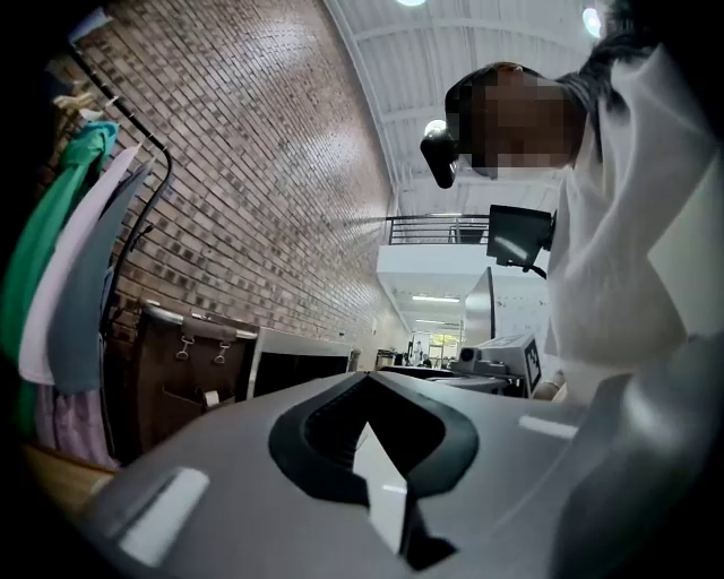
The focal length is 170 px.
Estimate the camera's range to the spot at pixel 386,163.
I'd say 3.44 m.
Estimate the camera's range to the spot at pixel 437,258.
I'd say 2.88 m.
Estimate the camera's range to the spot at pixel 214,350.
I'd say 0.34 m.
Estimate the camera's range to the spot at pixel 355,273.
I'd say 2.33 m.
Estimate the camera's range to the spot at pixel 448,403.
I'd say 0.06 m.
